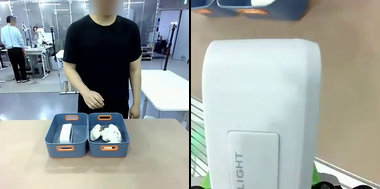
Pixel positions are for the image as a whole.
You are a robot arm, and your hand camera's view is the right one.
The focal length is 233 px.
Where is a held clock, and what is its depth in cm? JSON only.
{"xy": [261, 131], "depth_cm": 8.7}
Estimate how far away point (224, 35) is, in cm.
61.6
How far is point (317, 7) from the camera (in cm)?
45.4
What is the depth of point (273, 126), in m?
0.087
